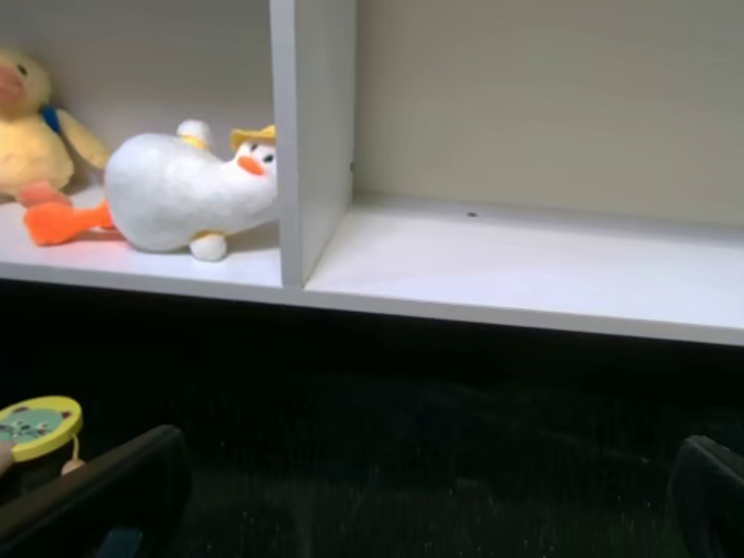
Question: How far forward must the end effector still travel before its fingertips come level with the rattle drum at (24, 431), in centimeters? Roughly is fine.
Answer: Approximately 14 centimeters.

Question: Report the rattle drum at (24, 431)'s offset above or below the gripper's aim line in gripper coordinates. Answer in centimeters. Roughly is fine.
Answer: Down 14 centimeters.

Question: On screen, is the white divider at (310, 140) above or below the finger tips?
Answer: Above.

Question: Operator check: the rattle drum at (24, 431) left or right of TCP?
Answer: Left.

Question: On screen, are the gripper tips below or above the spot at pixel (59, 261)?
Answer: Below.

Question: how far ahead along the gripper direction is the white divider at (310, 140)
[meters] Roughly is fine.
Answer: Approximately 0.24 meters.

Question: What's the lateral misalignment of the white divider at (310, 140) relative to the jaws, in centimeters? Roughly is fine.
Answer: Left 8 centimeters.

